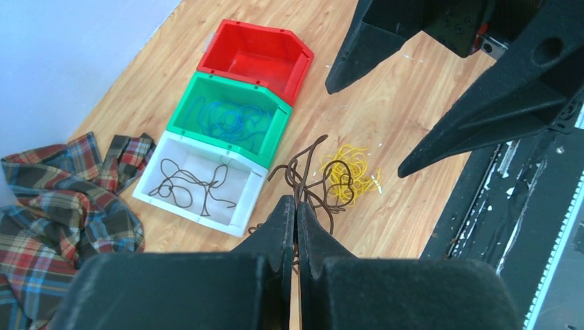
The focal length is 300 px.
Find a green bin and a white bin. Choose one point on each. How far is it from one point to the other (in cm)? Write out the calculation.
Green bin: pixel (278, 127), depth ≈ 51.7 cm
White bin: pixel (241, 182), depth ≈ 53.1 cm
Difference in the image plane ≈ 11.7 cm
Depth difference = 53.1 - 51.7 = 1.4 cm
Straight-line distance = √(difference in the image plane² + depth difference²) = √(11.7² + 1.4²) = 11.8 cm
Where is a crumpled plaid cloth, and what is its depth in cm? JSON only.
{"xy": [56, 192], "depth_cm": 52.3}
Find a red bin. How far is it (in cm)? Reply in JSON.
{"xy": [275, 48], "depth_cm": 57.1}
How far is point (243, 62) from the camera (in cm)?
61.1
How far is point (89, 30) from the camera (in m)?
0.557
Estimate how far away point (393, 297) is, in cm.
3.2
